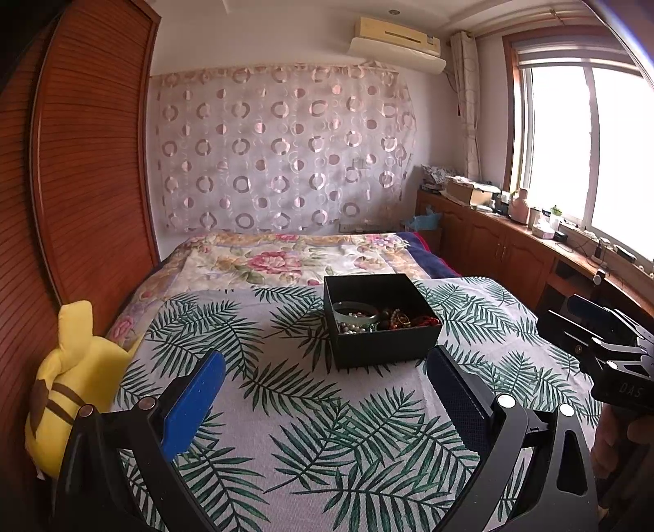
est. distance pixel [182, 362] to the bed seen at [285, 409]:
151 millimeters
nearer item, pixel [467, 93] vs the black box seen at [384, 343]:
The black box seen at [384, 343]
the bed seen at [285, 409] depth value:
233 millimeters
